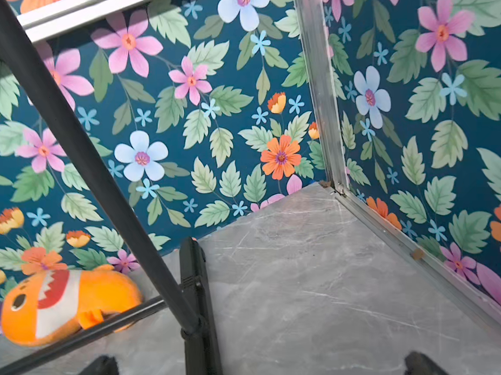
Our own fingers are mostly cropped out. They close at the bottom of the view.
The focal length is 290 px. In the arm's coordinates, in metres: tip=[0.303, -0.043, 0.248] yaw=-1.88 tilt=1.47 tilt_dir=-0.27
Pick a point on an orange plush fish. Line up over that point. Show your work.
Orange plush fish: at (66, 307)
Spot straight below the gripper: below the picture
Offset right in the picture ≈ -0.351 m
Offset up in the picture ≈ 0.230 m
Picture right, in the arm's axes = (cos(yaw), sin(yaw)) = (cos(-1.88), sin(-1.88)) = (-0.304, -0.953)
Picture up, in the arm's axes = (-sin(yaw), cos(yaw)) = (0.953, -0.304)
Move = offset right * picture right + offset up * picture up = -0.351 * (-0.304, -0.953) + 0.230 * (0.953, -0.304) = (0.326, 0.265) m
Target = tip + move = (0.303, -0.043) + (0.326, 0.265) = (0.629, 0.222) m
Distance to move = sqrt(0.326^2 + 0.265^2) = 0.420 m
Lined up already (within 0.02 m)? 0.420 >= 0.02, so no
